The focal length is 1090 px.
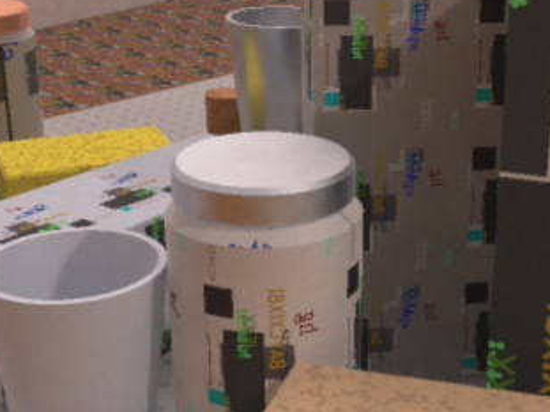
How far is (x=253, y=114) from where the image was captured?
741 mm

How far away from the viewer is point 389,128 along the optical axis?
450 millimetres

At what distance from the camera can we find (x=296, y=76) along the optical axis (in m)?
0.724

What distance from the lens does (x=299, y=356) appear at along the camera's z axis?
1.266 feet

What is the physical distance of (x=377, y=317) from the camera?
0.482 meters

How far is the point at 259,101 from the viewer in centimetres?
73.4

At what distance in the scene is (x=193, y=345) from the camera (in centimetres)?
39.4

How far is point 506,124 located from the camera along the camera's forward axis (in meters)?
0.371
